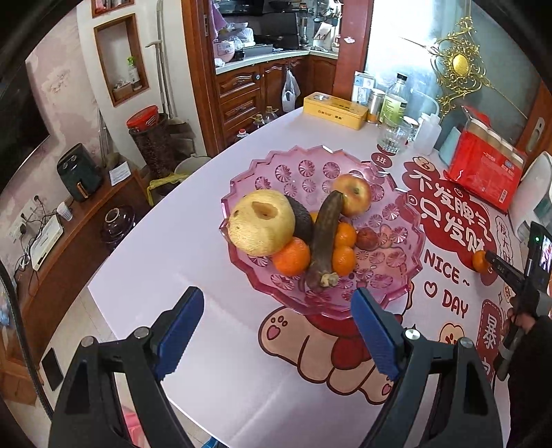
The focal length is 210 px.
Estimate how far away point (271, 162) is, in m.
0.325
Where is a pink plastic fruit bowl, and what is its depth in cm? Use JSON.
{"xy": [303, 174], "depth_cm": 34.2}
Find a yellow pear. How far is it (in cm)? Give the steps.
Pixel: (261, 221)
Opposite edges: (229, 238), (292, 209)
Size in pixels = √((292 - 229)² + (238 - 209)²) = 69 px
Actual size ≈ 6.9 cm
Depth = focal length × actual size / size in pixels = 210 × 6.9 / 69 = 21.0 cm
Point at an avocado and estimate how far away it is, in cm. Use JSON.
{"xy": [303, 221], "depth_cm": 26.3}
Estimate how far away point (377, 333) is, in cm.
7.9
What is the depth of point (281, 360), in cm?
22.0
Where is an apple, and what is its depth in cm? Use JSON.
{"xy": [355, 189], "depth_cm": 28.5}
